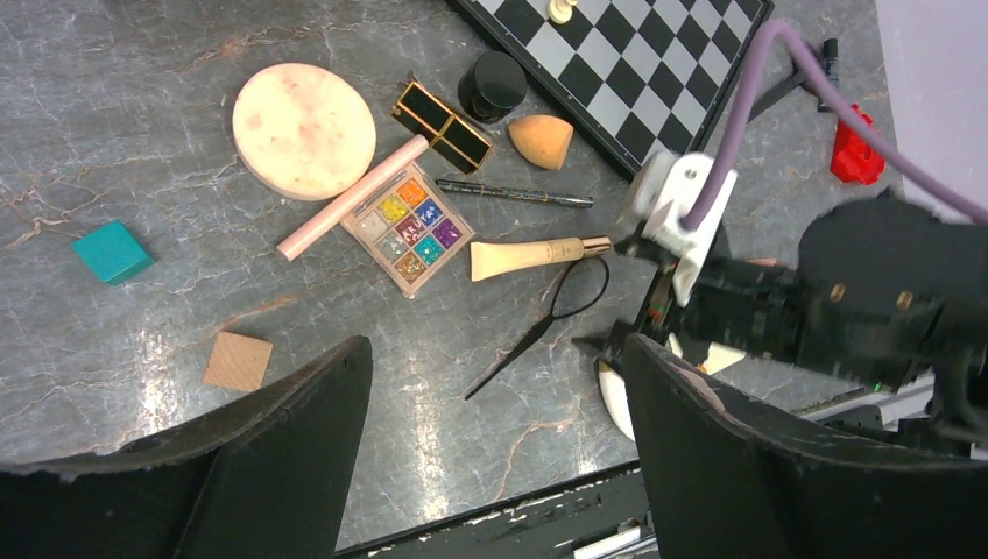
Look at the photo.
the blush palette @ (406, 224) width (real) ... 6.8 cm
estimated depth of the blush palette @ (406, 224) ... 35.9 cm
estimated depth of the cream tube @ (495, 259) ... 38.2 cm
